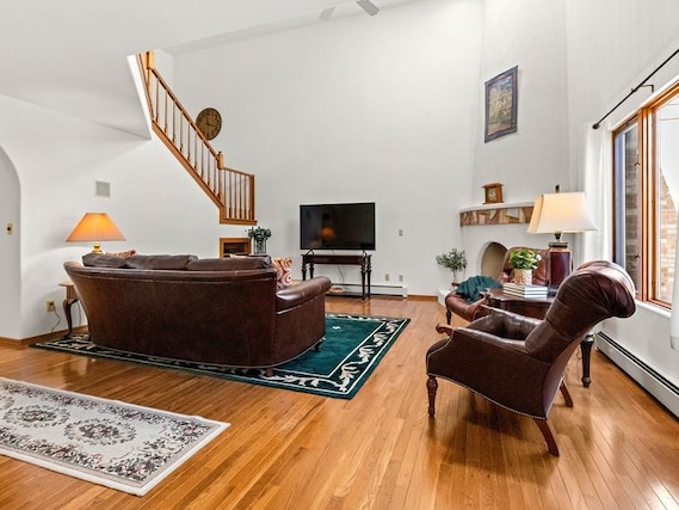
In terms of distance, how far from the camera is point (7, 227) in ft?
12.9

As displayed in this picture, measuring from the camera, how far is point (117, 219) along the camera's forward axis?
4881mm

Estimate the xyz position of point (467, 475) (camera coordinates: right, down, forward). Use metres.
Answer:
(0.58, 1.00, 1.70)

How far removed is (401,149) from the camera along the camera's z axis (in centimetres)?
661

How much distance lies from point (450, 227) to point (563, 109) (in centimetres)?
242

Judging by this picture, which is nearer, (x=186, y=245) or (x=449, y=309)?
(x=449, y=309)

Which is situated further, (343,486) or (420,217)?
(420,217)

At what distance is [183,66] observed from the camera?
838 cm

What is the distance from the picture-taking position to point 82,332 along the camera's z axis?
4.36 meters

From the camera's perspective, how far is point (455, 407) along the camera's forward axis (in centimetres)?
240

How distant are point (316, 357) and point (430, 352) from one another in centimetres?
133

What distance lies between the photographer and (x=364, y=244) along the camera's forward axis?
658 cm

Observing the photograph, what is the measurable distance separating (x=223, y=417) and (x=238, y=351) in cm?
63

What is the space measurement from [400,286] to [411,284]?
0.19 m

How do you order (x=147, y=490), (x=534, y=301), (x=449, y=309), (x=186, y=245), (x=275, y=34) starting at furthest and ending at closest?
1. (x=275, y=34)
2. (x=186, y=245)
3. (x=449, y=309)
4. (x=534, y=301)
5. (x=147, y=490)

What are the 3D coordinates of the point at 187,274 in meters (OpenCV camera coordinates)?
(-1.10, 0.14, 2.76)

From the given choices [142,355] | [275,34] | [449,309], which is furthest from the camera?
[275,34]

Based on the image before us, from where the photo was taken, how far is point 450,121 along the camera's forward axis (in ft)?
20.6

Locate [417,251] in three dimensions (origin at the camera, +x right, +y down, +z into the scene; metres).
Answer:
(1.36, -0.06, 6.55)

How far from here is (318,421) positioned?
2233 millimetres

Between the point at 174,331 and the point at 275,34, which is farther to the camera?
the point at 275,34

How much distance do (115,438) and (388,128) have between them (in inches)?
238

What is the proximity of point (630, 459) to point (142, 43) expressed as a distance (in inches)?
162
